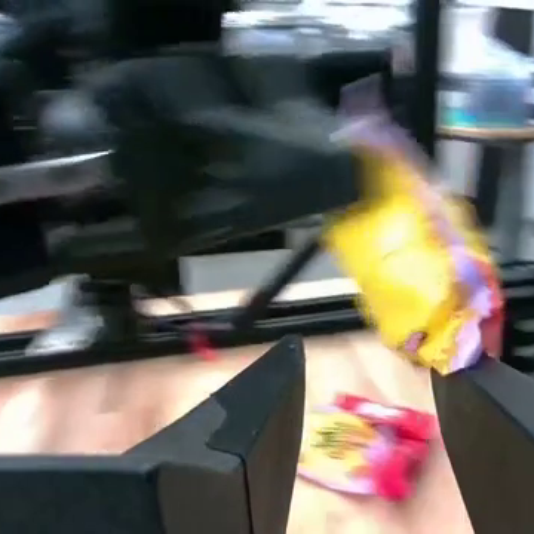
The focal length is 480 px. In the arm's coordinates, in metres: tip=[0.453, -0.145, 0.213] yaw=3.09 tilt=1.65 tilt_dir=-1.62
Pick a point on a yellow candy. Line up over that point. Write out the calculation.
Yellow candy: at (419, 267)
Going straight down, the gripper lands at: (370, 355)
Offset right in the picture ≈ 0.009 m
Offset up in the picture ≈ -0.003 m
Picture right, in the arm's axes = (cos(yaw), sin(yaw)) = (cos(3.09), sin(3.09)) = (-0.999, 0.052)
Picture up, in the arm's axes = (-sin(yaw), cos(yaw)) = (-0.052, -0.999)
Move = offset right × picture right + offset up × picture up = 0.009 × (-0.999, 0.052) + (-0.003) × (-0.052, -0.999) = (-0.009, 0.003) m
Goal = tip + move = (0.453, -0.145) + (-0.009, 0.003) = (0.444, -0.142) m
Length of the move = √((-0.009)² + 0.003²) = 0.009 m
Lined up before the move (within 0.02 m)? 0.009 < 0.02, so yes
